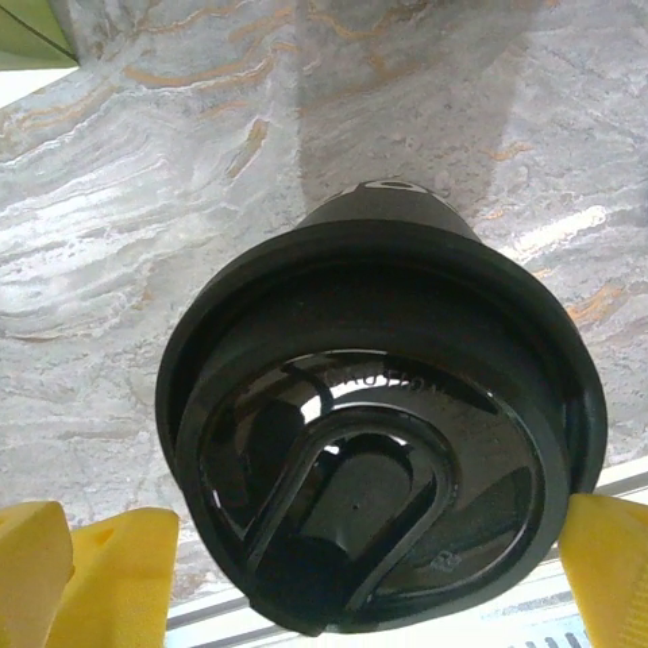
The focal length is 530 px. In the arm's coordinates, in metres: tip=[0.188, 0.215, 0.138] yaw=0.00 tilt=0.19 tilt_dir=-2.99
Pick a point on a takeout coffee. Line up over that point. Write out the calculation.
Takeout coffee: pixel (378, 257)
Where the gripper would land: (319, 507)
Gap right in the picture ~ 0.008 m
Gap up in the picture ~ 0.043 m
Picture right, in the arm's axes = (cos(yaw), sin(yaw)) = (cos(0.00), sin(0.00)) = (1.000, 0.000)
Picture up, in the arm's axes = (-sin(yaw), cos(yaw)) = (0.000, 1.000)
Move = gap right * picture right + gap up * picture up = 0.008 * (1.000, 0.000) + 0.043 * (0.000, 1.000) = (0.008, 0.043) m
New position = tip + move = (0.188, 0.215) + (0.008, 0.043) = (0.196, 0.258) m
Distance to move = sqrt(0.008**2 + 0.043**2) = 0.044 m
Lined up to begin with (within 0.02 m)? 0.044 >= 0.02, so no
